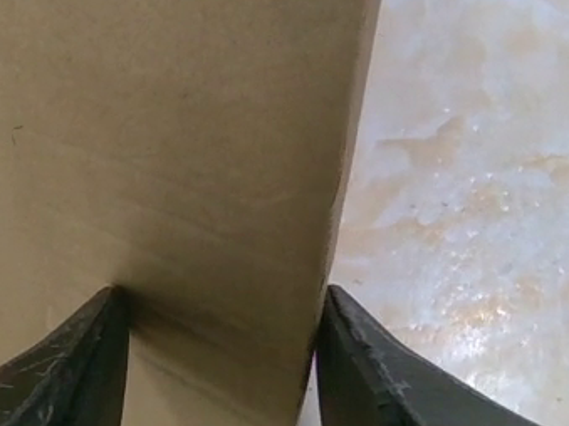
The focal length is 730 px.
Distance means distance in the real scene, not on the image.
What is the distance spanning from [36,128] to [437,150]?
14.6cm

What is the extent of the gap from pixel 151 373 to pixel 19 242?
2.32 inches

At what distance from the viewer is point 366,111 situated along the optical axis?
24.3cm

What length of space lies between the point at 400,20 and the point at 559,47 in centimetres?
5.3

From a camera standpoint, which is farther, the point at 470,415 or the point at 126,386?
the point at 126,386

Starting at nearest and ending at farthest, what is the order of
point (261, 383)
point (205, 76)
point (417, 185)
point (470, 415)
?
point (470, 415) < point (205, 76) < point (261, 383) < point (417, 185)

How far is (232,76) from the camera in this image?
0.11 meters

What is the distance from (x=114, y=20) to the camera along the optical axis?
10.8 cm

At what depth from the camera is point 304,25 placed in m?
0.10

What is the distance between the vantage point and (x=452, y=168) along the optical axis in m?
0.24

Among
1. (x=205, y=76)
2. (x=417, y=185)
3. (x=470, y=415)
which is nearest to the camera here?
(x=470, y=415)

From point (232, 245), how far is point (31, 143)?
45 mm

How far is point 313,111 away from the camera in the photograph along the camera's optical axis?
10.5cm

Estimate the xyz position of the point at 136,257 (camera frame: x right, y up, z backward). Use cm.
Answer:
(-2.7, -0.8, -13.1)

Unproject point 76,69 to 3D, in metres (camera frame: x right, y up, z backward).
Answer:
(-0.034, 0.023, -0.116)

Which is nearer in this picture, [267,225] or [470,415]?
[470,415]

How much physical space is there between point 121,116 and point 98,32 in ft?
0.05

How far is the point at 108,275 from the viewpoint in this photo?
137mm

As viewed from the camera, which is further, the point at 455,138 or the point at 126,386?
the point at 455,138

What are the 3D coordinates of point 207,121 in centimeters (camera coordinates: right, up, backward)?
(-1.2, 1.4, -11.1)

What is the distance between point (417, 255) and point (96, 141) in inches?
5.52

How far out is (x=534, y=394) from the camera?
0.23m

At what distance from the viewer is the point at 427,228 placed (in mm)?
239
